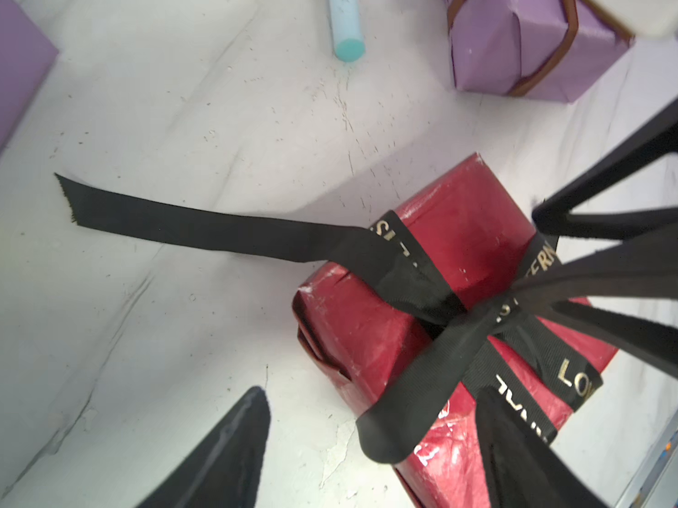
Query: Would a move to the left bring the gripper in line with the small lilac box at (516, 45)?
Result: no
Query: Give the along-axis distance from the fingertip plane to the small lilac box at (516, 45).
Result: roughly 219 mm
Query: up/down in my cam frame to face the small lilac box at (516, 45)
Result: up
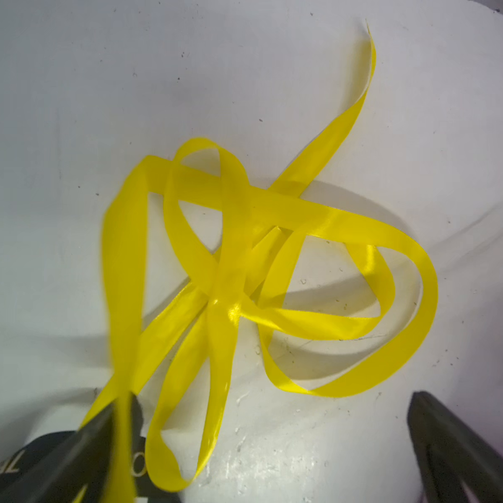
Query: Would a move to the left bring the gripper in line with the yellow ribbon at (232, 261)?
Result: yes
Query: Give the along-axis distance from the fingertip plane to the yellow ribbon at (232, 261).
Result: roughly 96 mm
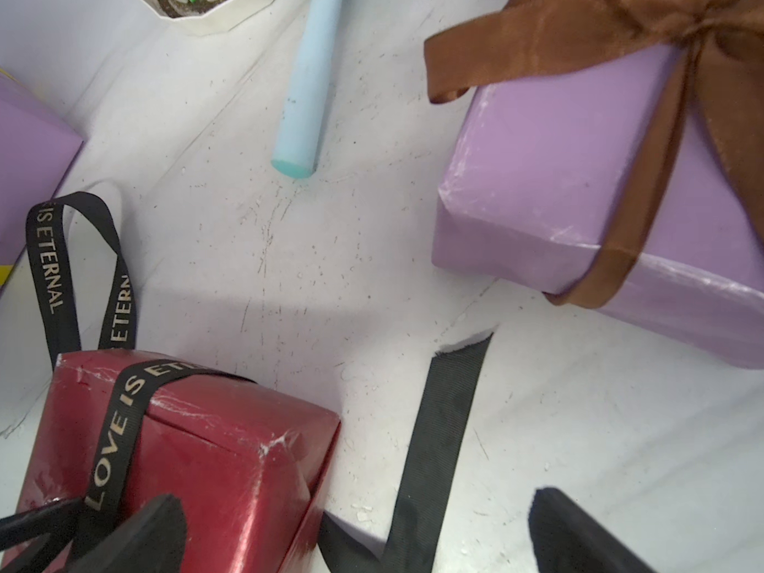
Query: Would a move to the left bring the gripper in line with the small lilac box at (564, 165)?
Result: no
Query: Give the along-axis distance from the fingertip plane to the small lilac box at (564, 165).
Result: roughly 61 mm
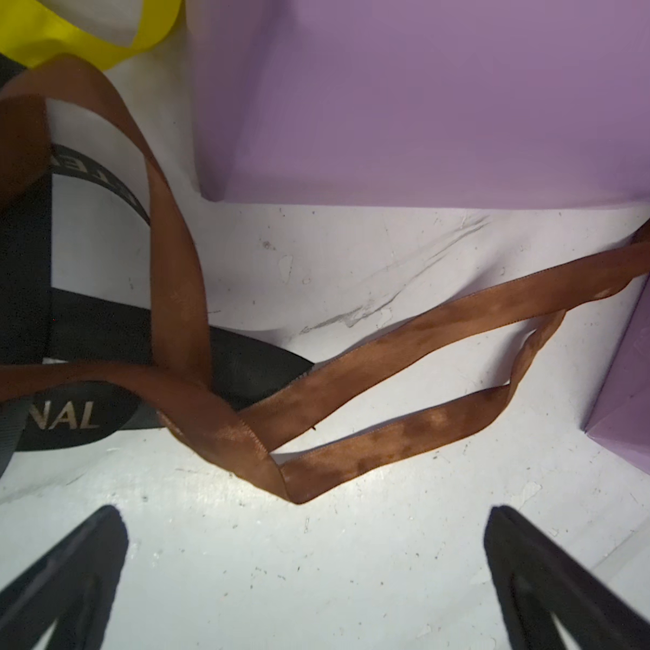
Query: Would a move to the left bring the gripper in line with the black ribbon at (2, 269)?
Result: yes
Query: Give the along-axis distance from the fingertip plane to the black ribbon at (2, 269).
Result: roughly 62 mm
